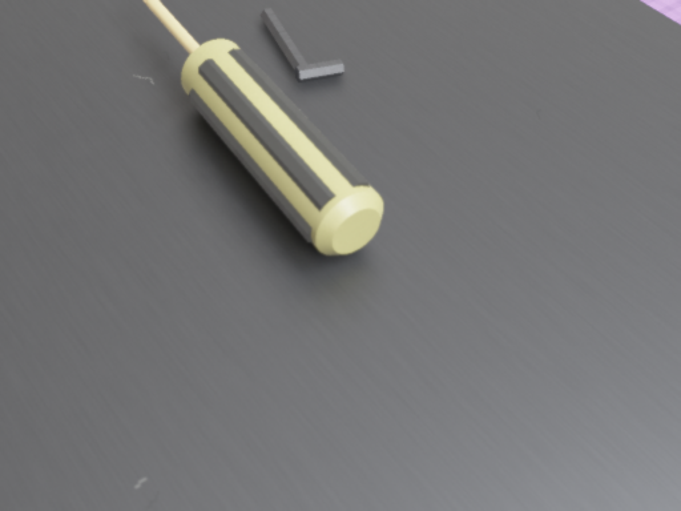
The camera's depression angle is 46°.
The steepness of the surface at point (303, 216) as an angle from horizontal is 67°.
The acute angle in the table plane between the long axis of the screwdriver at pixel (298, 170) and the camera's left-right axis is 57°.
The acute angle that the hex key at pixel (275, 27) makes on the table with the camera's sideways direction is 67°.
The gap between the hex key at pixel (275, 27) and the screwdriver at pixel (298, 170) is 2 cm.
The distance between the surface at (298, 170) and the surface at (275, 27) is 9 cm.
